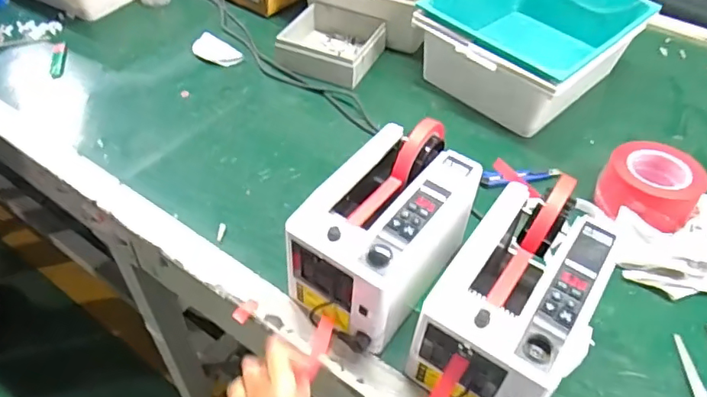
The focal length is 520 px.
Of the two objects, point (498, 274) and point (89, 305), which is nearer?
point (498, 274)

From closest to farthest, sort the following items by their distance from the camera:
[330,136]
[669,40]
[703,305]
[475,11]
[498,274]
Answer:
1. [498,274]
2. [703,305]
3. [330,136]
4. [475,11]
5. [669,40]

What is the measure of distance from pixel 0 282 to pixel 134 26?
2.686 feet

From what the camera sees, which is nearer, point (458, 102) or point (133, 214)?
point (133, 214)

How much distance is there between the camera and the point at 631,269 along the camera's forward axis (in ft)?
2.242

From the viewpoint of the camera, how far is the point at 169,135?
2.743 feet

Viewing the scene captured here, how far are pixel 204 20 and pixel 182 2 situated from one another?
10.0cm

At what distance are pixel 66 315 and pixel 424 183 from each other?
1.192 m

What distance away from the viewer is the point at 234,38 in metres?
1.035

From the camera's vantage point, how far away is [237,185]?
77.2 centimetres

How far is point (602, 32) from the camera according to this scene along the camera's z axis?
3.242 feet

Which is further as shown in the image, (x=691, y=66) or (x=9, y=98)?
(x=691, y=66)

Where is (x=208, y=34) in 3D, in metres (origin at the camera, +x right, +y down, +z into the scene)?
(-0.285, -0.321, 1.027)

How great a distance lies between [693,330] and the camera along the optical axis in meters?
0.637

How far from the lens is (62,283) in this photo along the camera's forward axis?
141.5 cm

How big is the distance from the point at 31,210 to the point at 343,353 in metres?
1.265

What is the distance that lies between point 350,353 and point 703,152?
0.686 metres

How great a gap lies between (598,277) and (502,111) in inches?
15.72

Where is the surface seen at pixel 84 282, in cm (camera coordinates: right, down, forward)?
(-72.5, 22.7, 141.3)

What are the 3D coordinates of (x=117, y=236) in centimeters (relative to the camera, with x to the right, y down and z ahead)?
(-33.6, 5.4, 74.8)

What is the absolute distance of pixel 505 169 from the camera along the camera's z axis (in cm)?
79.6

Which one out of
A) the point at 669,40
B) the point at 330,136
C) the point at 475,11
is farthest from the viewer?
the point at 669,40

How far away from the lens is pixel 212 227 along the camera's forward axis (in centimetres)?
71.8
